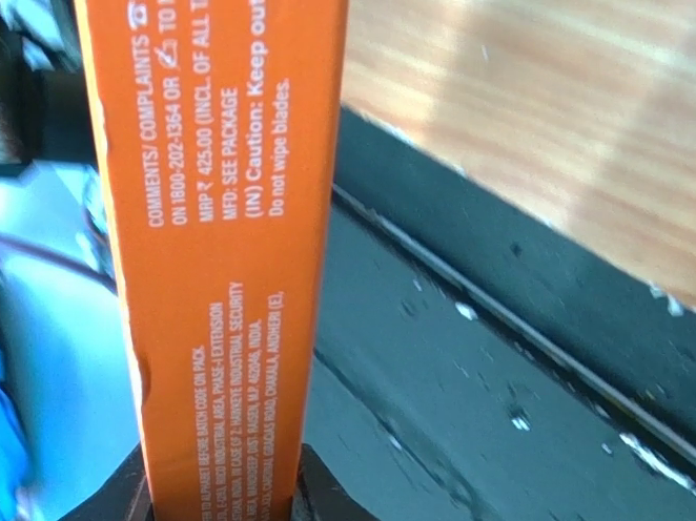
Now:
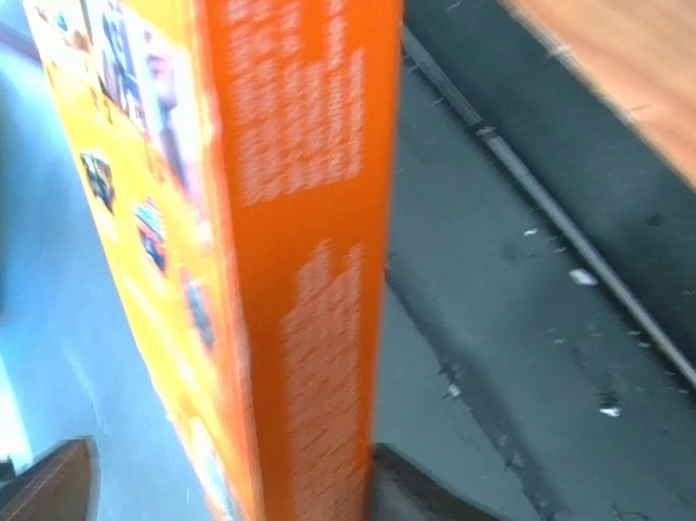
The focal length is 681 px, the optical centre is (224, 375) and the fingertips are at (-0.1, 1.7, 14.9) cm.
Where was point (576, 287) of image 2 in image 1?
[466, 321]
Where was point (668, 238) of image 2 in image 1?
[531, 262]
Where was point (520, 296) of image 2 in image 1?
[427, 343]
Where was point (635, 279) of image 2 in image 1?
[518, 304]
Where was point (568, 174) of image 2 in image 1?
[440, 230]
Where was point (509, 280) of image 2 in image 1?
[415, 333]
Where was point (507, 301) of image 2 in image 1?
[418, 351]
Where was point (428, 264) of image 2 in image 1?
[351, 335]
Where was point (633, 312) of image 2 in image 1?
[518, 329]
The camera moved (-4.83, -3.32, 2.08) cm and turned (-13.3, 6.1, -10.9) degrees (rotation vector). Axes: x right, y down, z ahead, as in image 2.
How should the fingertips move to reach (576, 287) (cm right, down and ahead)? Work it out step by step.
Same point in image 1: (466, 321)
Lens distortion: small
Without the rotation = (466, 321) rotated by (13.3, -6.1, 10.9) degrees = (416, 203)
Disparity in x = 416 - 576 = -160 px
Pixels from centre = 416 - 224 = 192 px
Depth = (focal length × move right - pixels from centre × move ahead) / disparity = (681 × (-4.83) - 192 × 2.08) / (-160) = (-3289.23 - 399.36) / (-160) = -3688.59 / (-160) = 23.1 cm
Right of the camera ≈ 12.1 cm
Down from the camera ≈ -3.0 cm
From the fingertips = (right, down, depth) - fingertips = (12.1, -3.0, 23.1) - (-0.1, 1.7, 14.9) = (12.2, -4.7, 8.2) cm
Would the fingertips close on that exact spot? no
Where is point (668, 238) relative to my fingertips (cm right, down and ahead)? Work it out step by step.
Same point in image 1: (531, 262)
Lens distortion: small
Without the rotation = (531, 262) rotated by (13.3, -6.1, 10.9) degrees = (493, 156)
Disparity in x = 493 - 668 = -175 px
Pixels from centre = 493 - 224 = 269 px
Depth = (focal length × move right - pixels from centre × move ahead) / disparity = (681 × (-4.83) - 269 × 2.08) / (-175) = (-3289.23 - 559.52) / (-175) = -3848.75 / (-175) = 22.0 cm
Right of the camera ≈ 14.5 cm
Down from the camera ≈ -4.5 cm
From the fingertips = (right, down, depth) - fingertips = (14.5, -4.5, 22.0) - (-0.1, 1.7, 14.9) = (14.6, -6.2, 7.1) cm
Would the fingertips close on that exact spot? no
